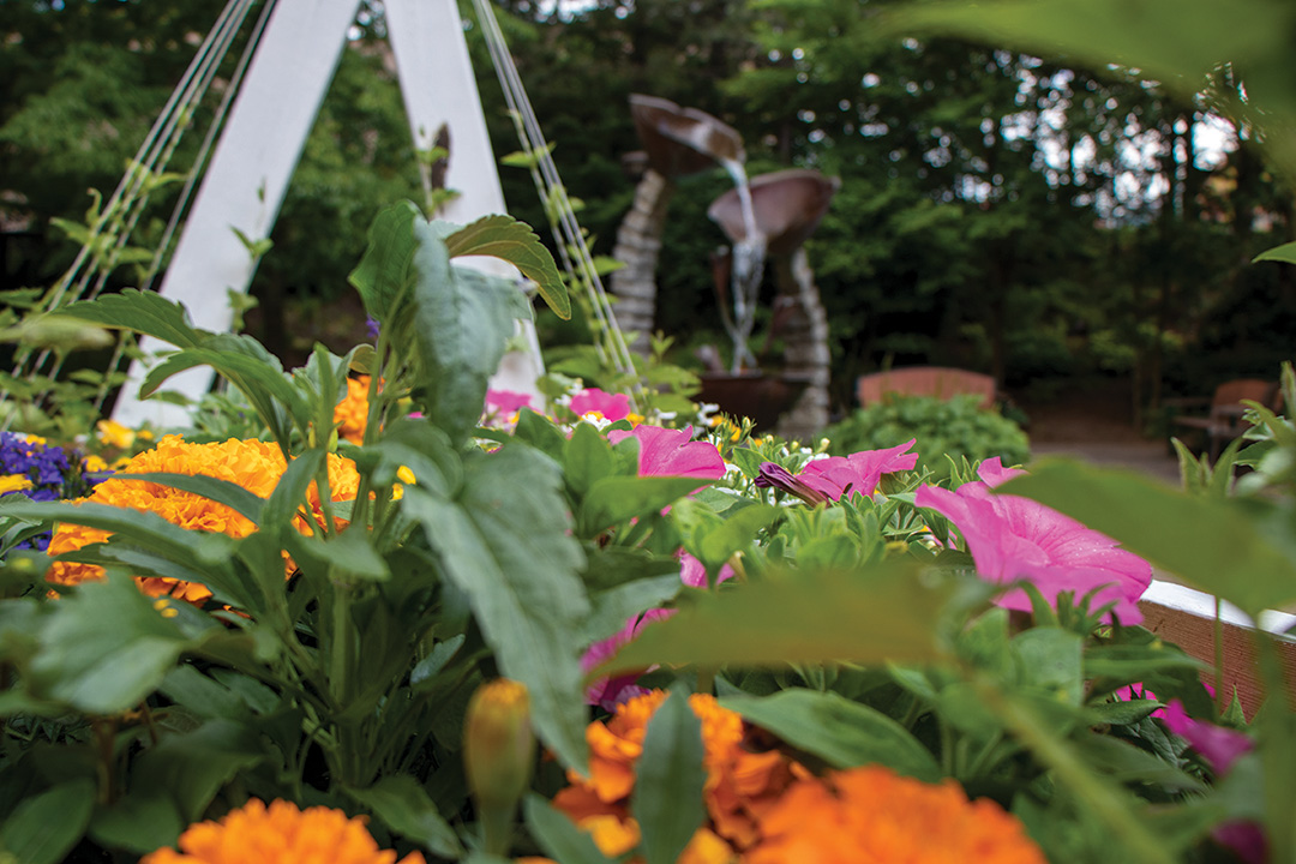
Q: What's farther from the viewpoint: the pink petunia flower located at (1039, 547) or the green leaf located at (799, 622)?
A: The pink petunia flower.
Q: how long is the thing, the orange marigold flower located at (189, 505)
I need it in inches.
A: Roughly 3.5 inches.
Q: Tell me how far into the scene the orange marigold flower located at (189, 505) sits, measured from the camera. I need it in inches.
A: Roughly 10.2 inches.
